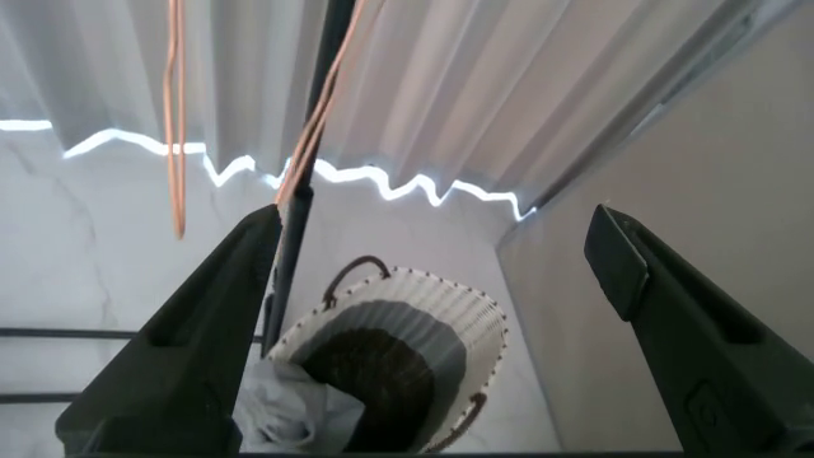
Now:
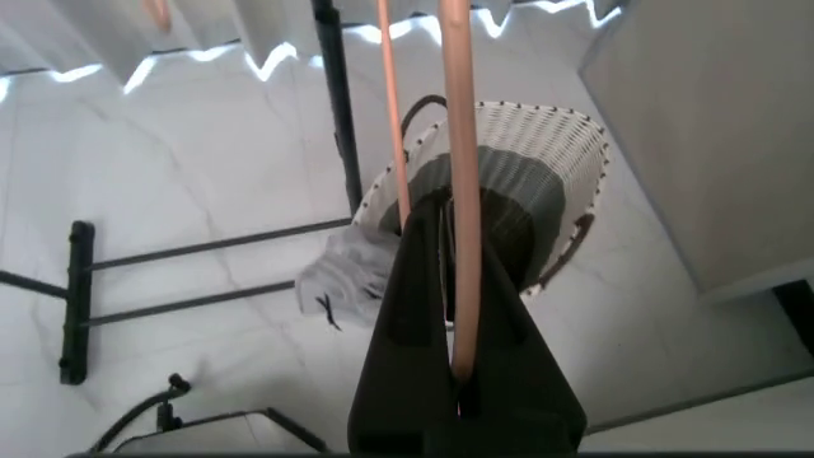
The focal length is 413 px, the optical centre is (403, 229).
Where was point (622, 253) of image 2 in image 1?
[509, 425]
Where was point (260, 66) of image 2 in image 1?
[218, 172]
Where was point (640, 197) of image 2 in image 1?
[530, 373]
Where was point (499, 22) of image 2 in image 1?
[440, 195]
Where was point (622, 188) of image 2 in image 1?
[516, 361]
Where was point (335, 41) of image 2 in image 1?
[303, 213]
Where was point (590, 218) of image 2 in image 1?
[484, 397]
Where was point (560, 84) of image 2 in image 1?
[478, 255]
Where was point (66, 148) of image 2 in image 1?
out of view
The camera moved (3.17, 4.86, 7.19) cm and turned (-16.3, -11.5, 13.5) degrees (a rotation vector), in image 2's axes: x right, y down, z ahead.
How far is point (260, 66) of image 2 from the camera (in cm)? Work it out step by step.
Same point in image 1: (218, 172)
Lens distortion: small
With the camera's turn undone = (218, 172) rotated by (16.3, 11.5, -13.5) degrees = (280, 90)
Disparity in y = 90 − 66 = 24 px
Pixels from centre = 90 − 229 = -139 px
Depth = (focal length × move down − pixels from centre × move ahead) / disparity = (413 × 4.86 − (-139) × 7.19) / 24 = (2007.18 − (-999.41)) / 24 = 3006.59 / 24 = 125.3 cm
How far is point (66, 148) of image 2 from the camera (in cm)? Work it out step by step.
Same point in image 1: out of view, so can't triangulate
Depth by eye ≈ 116.6 cm
